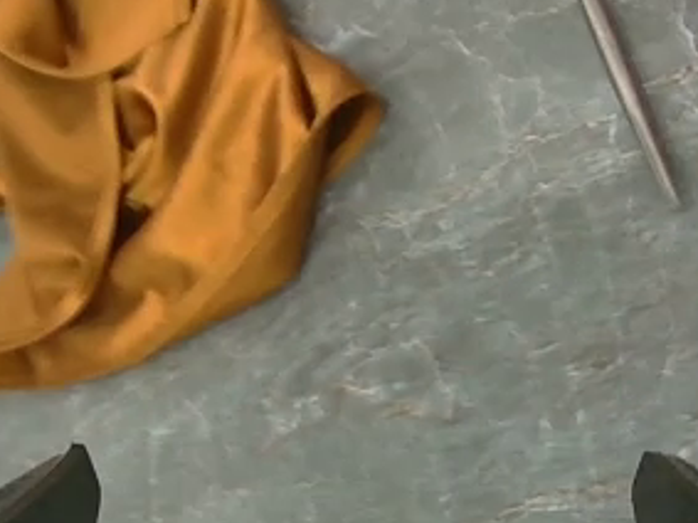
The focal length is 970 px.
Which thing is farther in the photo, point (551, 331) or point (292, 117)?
point (292, 117)

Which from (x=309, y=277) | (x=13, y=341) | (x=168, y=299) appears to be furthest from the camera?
(x=13, y=341)

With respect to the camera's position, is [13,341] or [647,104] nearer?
[647,104]

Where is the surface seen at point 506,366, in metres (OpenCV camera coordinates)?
(0.054, 0.036, 0.326)

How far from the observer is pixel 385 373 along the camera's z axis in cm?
35.1

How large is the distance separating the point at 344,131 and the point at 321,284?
61 mm

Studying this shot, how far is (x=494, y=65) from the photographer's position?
0.364m

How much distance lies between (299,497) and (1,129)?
23.5 centimetres

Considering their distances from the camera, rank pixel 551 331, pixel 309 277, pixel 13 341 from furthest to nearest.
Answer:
pixel 13 341 > pixel 309 277 > pixel 551 331

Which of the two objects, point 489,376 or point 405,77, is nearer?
point 489,376

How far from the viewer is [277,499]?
0.361m

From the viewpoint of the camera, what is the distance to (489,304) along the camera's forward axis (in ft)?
1.103

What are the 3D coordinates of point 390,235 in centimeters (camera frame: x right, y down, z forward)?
(1.6, -0.9, 36.7)

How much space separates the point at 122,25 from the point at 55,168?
2.82 inches

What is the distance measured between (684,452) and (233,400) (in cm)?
17.9

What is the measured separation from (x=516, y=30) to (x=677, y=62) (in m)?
0.064

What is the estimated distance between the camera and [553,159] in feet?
1.112

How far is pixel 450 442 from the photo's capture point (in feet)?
1.078

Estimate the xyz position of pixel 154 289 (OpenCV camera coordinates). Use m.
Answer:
(-0.083, 0.013, 0.417)

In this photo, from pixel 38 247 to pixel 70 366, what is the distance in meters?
0.055

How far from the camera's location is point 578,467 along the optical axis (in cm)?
30.2

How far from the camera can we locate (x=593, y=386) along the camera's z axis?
30.7 cm

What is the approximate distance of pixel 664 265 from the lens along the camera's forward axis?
306 millimetres
